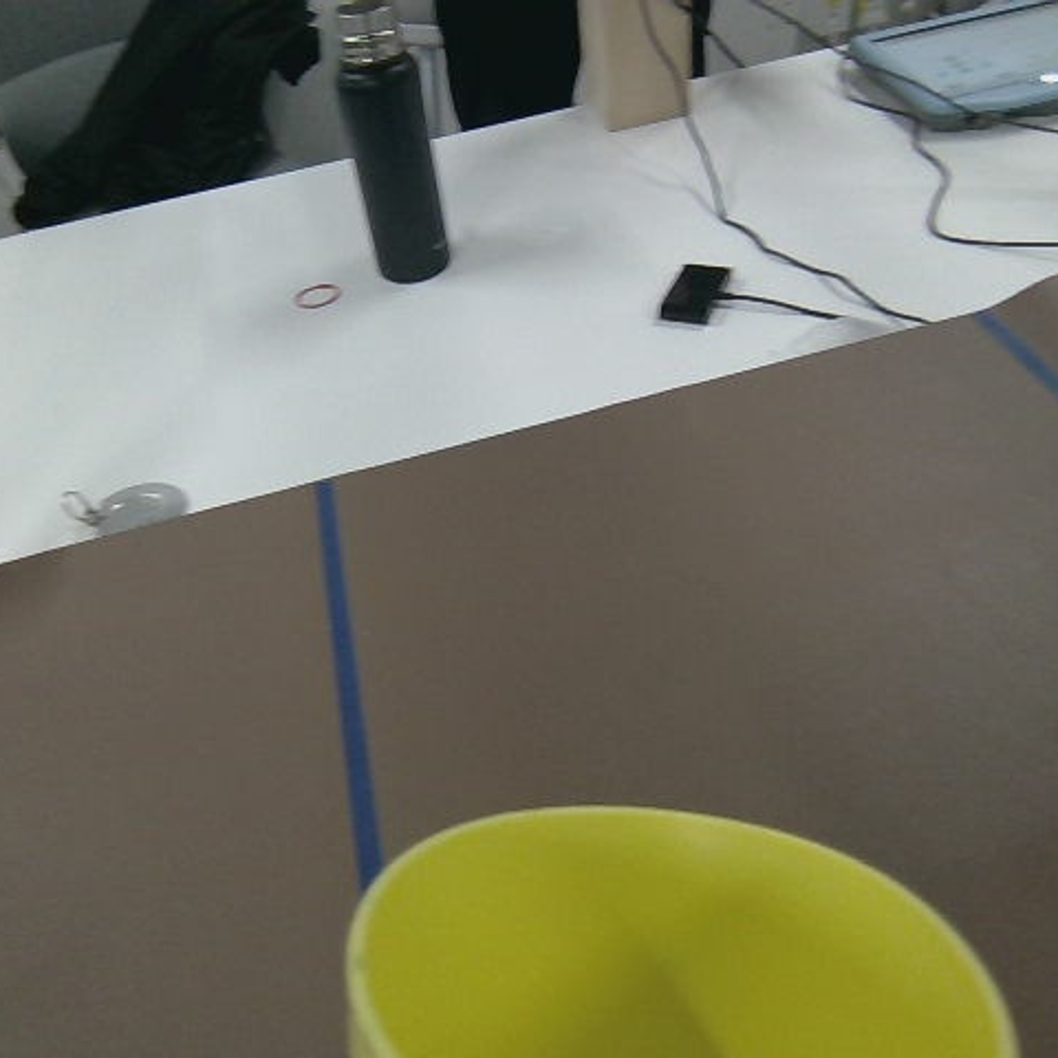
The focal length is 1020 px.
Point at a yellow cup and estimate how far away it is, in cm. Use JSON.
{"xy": [554, 931], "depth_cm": 15.7}
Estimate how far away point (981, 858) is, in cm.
37.8
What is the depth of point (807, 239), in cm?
88.8
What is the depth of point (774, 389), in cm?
58.8
